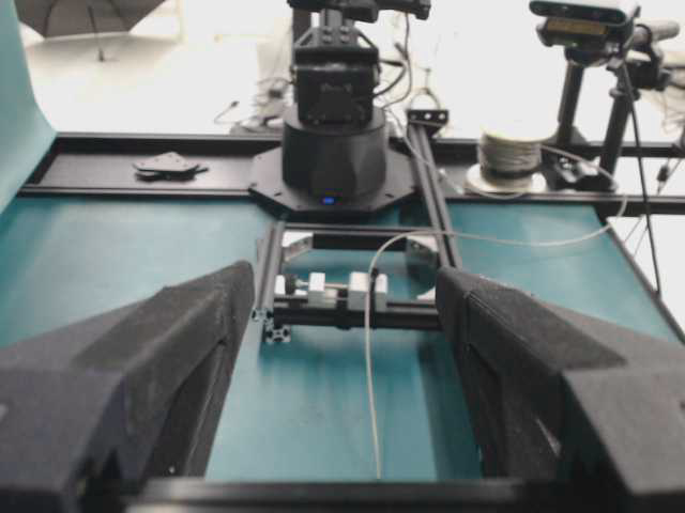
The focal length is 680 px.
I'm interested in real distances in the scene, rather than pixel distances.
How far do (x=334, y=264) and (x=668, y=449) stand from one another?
24.21 inches

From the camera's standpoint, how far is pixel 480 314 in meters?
0.129

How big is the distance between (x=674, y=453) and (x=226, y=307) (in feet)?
0.305

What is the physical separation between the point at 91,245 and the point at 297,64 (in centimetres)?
29.8

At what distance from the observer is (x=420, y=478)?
1.544ft

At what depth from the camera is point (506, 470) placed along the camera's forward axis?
12.3 cm

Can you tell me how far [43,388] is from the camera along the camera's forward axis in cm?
9.3

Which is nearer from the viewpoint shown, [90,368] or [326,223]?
[90,368]

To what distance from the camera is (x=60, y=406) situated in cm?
9.1

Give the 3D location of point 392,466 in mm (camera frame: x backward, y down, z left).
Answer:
(-479, 151, -43)

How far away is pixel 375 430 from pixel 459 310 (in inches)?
15.01

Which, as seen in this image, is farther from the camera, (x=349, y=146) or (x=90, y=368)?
(x=349, y=146)

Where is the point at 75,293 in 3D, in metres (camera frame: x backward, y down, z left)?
(-0.648, 0.040, 0.244)

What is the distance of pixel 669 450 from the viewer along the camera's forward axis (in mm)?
87

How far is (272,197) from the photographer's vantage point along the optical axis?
0.795 metres

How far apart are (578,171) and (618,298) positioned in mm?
283

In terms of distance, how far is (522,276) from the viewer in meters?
0.691

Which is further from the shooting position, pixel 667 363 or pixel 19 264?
pixel 19 264

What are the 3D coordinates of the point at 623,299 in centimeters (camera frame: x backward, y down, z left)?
(-66.0, 4.7, -28.4)

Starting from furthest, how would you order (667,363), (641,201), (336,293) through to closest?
1. (641,201)
2. (336,293)
3. (667,363)

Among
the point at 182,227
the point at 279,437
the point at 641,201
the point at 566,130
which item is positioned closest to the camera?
the point at 279,437

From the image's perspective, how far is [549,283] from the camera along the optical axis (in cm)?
68.0

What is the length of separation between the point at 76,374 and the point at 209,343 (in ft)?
0.158
